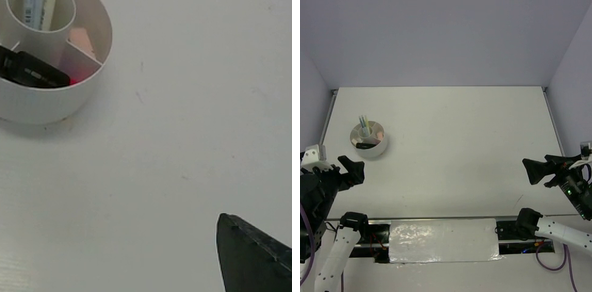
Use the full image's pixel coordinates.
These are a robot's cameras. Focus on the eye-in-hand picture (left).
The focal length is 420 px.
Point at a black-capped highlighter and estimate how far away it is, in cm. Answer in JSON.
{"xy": [29, 68], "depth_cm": 35.4}
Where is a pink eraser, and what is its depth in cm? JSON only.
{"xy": [84, 39], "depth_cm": 42.8}
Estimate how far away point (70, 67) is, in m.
0.400
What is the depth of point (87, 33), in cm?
42.8
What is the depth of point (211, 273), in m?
0.457
